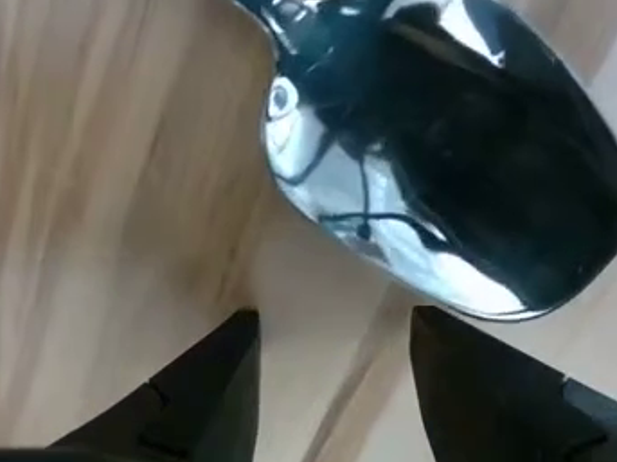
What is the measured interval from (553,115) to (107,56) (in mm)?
68

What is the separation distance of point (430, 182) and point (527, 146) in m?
0.016

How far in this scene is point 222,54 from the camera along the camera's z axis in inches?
3.40

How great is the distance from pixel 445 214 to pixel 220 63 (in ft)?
0.139

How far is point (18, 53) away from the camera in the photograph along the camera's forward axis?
0.083 meters

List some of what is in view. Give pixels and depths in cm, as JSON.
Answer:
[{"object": "shiny spoon bowl", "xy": [447, 139], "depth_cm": 9.0}]

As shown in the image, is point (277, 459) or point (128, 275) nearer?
point (128, 275)

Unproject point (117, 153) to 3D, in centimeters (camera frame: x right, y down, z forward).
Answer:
(-3.1, -1.2, 9.2)

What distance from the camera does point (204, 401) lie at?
68mm

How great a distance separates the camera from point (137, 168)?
94 mm

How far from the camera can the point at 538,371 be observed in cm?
7.8

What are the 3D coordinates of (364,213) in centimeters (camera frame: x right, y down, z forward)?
(0.9, -0.3, 9.3)

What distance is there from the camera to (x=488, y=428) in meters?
0.075

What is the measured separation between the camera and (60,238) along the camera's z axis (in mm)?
97

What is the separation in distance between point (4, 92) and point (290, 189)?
4.6 cm

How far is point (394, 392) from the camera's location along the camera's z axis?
4.85 inches

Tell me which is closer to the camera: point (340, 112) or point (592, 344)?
point (340, 112)

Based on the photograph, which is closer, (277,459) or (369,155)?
(369,155)
